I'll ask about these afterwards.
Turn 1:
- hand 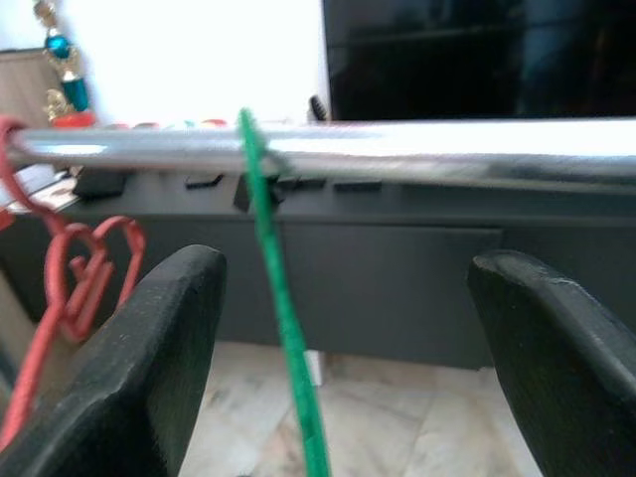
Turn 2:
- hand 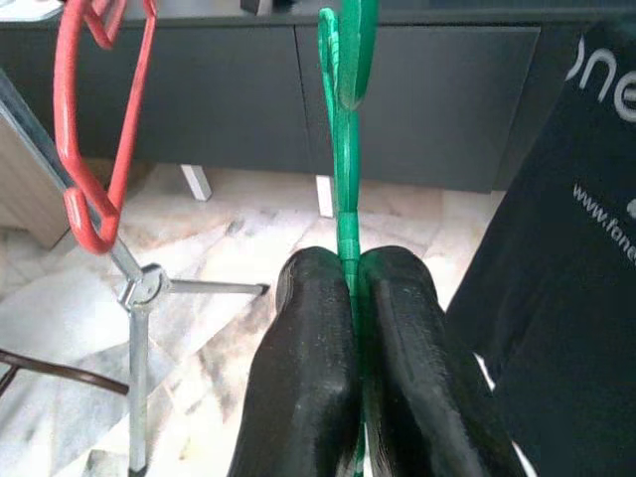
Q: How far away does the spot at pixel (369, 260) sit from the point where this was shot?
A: 3.5 inches
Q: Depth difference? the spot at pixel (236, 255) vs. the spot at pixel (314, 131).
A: 9.6 inches
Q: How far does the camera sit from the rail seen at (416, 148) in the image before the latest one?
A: 6.2 inches
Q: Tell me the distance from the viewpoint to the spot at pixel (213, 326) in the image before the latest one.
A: 3.5 inches
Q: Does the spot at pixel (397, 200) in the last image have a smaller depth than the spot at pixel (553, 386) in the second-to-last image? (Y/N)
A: N
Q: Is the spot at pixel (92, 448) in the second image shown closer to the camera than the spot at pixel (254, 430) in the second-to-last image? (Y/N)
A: Y
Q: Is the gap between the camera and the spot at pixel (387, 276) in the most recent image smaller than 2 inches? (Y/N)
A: N
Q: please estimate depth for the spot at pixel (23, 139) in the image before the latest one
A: 9.6 inches
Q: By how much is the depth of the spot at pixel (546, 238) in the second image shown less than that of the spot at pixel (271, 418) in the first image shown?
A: 26.7 inches
